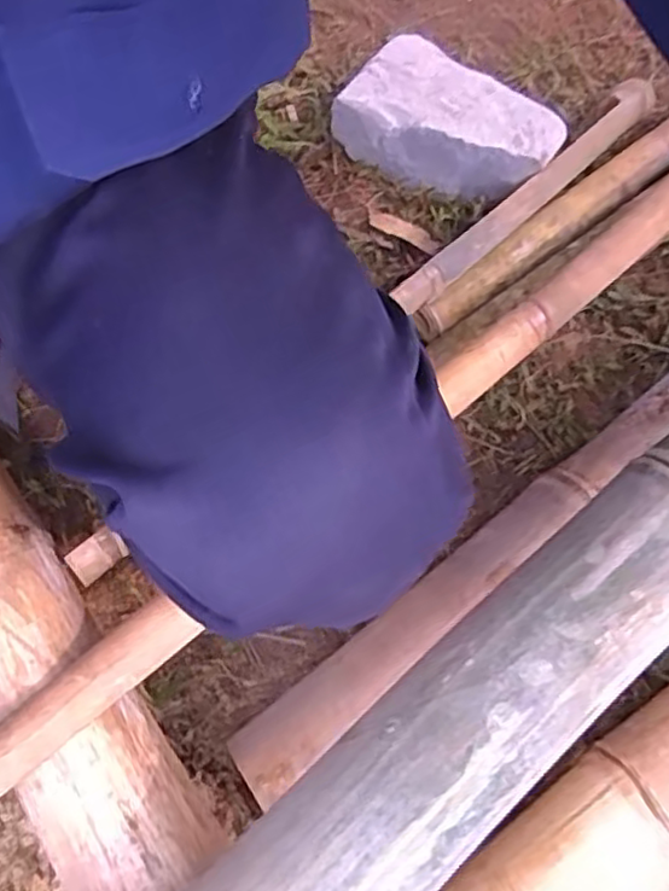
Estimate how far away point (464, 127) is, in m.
0.728
